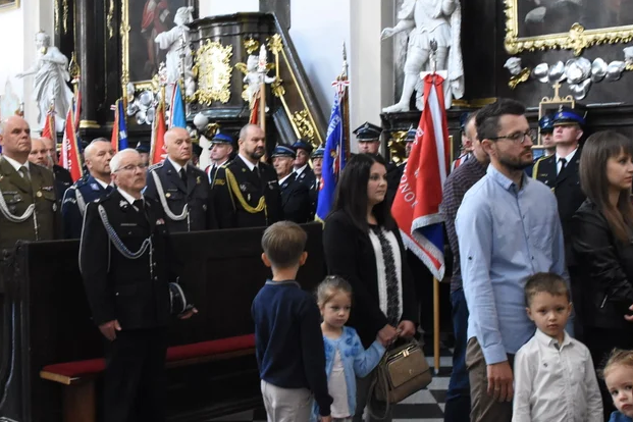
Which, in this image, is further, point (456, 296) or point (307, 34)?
point (307, 34)

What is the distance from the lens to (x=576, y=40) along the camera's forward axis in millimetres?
8604

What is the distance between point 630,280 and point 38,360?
2983 mm

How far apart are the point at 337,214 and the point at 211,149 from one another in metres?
4.33

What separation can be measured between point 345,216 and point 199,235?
6.44 feet

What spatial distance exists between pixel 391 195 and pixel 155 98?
5937 mm

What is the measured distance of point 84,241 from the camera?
478 centimetres

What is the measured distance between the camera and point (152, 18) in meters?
13.3

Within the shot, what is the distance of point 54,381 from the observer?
16.4 feet

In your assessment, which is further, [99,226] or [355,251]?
[99,226]

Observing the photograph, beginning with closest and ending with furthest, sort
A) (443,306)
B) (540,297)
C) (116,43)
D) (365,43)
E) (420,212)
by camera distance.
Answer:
1. (540,297)
2. (420,212)
3. (443,306)
4. (365,43)
5. (116,43)

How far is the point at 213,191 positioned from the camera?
7079 millimetres

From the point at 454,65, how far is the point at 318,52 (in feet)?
5.48

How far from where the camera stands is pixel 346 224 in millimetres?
4029

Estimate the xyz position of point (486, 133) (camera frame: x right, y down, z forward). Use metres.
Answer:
(0.60, -0.28, 3.43)

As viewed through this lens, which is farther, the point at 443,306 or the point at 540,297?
the point at 443,306

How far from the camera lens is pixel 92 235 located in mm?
4760

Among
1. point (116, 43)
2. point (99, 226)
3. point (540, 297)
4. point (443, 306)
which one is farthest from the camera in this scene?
point (116, 43)

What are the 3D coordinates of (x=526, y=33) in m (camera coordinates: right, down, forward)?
(1.96, -1.66, 9.00)

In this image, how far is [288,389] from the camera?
11.6 ft

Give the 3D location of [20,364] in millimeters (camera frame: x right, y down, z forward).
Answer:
(-1574, 817, 5037)

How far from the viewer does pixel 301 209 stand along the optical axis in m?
8.24

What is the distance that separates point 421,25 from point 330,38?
46.1 inches
